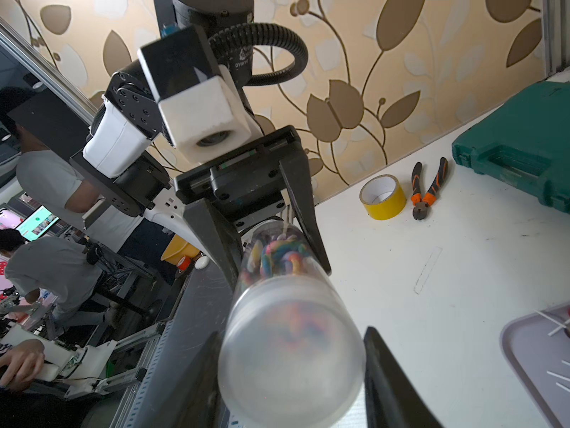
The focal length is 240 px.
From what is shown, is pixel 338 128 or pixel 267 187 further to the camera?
pixel 338 128

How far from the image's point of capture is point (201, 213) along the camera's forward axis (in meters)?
0.169

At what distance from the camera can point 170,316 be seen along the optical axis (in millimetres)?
824

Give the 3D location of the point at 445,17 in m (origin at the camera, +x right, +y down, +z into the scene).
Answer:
(0.343, -0.394, 0.507)

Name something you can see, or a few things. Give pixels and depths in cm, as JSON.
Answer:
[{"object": "green case", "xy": [547, 148], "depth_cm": 35.5}]

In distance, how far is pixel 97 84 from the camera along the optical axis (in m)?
0.643

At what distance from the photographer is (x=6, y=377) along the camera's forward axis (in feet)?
2.309

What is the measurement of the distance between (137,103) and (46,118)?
0.747 meters

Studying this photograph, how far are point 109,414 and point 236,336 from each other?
3.104ft

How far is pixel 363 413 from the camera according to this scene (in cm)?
34.1

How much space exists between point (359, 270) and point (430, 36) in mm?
506

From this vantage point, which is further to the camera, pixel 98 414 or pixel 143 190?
pixel 98 414

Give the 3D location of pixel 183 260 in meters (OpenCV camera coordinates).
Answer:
(-0.404, 0.173, 0.953)

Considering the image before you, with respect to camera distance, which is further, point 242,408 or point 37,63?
point 37,63

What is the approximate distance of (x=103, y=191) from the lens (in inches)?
16.00

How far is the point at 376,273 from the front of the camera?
463 millimetres

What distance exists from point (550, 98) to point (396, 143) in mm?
304

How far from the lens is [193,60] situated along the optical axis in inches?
3.84
